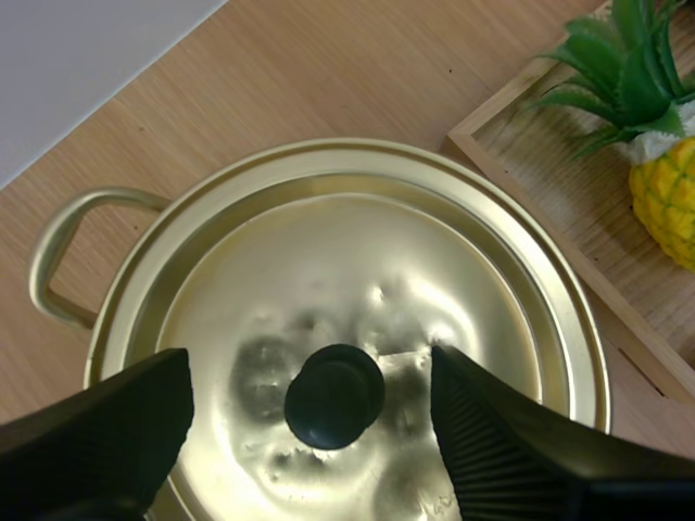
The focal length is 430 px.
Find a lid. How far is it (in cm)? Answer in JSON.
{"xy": [359, 261], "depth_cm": 14.7}
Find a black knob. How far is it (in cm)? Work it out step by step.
Pixel: (332, 395)
Edge pixels: (302, 367), (366, 428)
Span in pixels = √((366 - 302)² + (428 - 367)²) = 88 px
Real span ≈ 2.3 cm
Distance = focal length × real span / span in pixels = 430 × 2.3 / 88 = 11.2 cm
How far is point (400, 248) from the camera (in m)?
0.15
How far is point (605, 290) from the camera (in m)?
0.18
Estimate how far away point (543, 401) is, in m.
0.14
